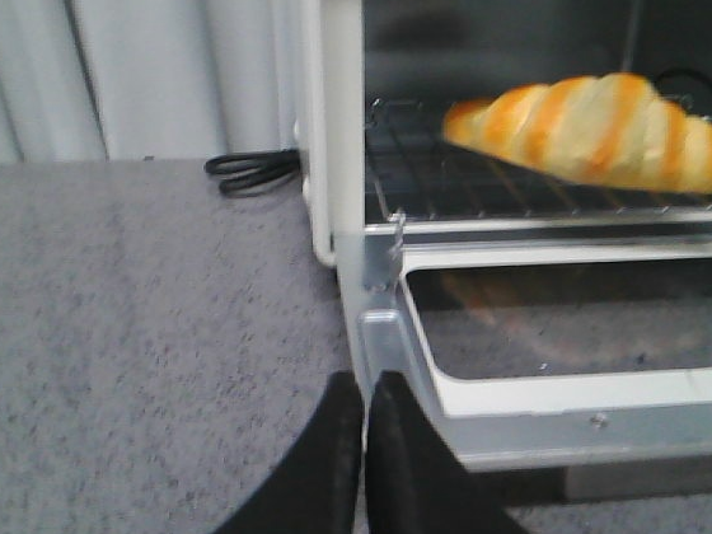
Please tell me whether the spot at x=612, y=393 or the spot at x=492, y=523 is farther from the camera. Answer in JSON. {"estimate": "spot at x=612, y=393"}
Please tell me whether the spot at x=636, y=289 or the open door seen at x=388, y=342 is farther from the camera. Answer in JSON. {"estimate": "spot at x=636, y=289"}
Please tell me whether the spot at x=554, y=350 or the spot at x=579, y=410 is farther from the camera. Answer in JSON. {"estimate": "spot at x=554, y=350"}
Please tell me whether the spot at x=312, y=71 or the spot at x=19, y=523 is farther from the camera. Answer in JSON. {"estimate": "spot at x=312, y=71"}
